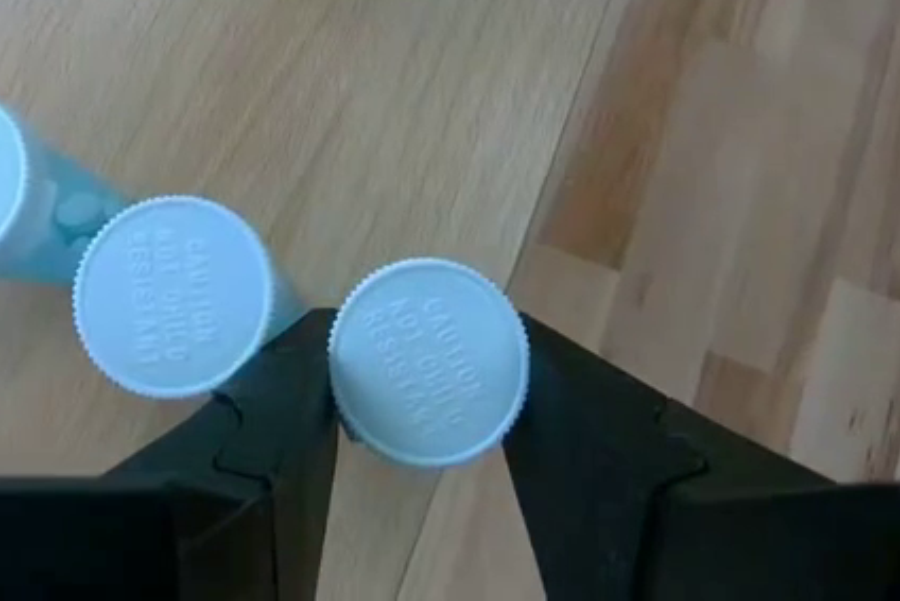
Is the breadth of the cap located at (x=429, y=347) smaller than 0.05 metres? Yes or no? yes
